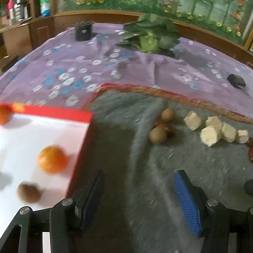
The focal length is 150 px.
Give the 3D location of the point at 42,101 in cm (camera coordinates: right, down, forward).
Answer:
(-15.5, -4.8, 24.6)

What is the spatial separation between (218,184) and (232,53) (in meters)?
1.45

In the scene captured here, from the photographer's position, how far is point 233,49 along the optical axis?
1.01 meters

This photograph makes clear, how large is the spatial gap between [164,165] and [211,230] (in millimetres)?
134

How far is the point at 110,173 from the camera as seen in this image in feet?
0.55

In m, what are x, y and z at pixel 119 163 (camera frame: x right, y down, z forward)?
(-0.009, 0.044, 0.178)

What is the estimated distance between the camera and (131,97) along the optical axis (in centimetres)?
24.9

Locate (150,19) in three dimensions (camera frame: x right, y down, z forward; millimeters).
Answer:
(55, -290, 332)

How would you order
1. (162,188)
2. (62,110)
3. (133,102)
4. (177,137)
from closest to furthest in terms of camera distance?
(162,188), (62,110), (177,137), (133,102)

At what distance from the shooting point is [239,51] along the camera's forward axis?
1.00 meters

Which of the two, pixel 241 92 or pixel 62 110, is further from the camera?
pixel 241 92

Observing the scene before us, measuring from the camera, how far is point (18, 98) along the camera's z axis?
0.818 ft

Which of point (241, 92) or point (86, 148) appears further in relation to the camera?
point (241, 92)

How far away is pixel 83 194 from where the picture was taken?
8.5cm

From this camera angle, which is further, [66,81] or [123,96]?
[66,81]

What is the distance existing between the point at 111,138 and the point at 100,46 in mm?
336

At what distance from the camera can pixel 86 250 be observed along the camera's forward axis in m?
0.11

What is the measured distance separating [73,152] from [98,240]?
106 mm

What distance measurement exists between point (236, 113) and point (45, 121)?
1.195 feet

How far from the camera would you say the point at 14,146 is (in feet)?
0.57

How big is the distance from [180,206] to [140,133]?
109 millimetres

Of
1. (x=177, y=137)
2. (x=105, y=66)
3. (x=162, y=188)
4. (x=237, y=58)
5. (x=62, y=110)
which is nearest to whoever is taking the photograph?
(x=162, y=188)

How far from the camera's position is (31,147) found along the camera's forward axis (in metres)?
0.18
